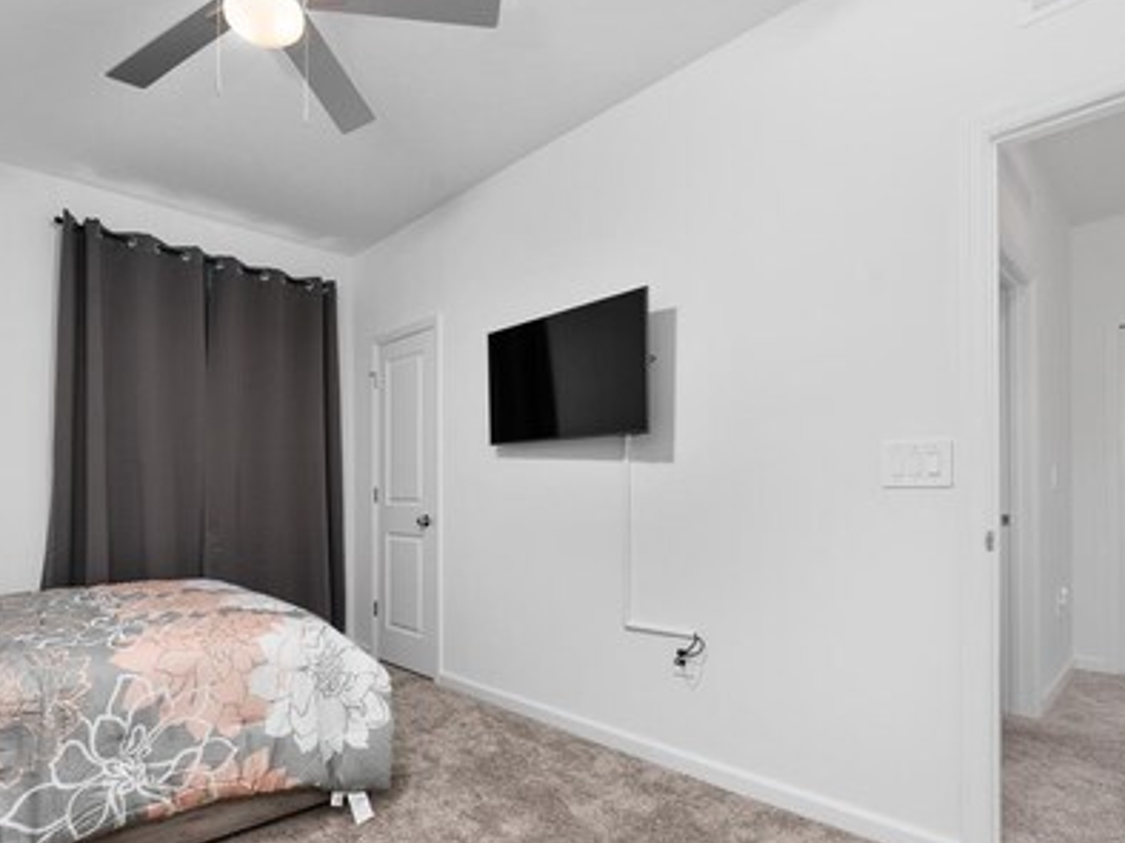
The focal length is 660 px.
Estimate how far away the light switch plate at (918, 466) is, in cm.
184.6
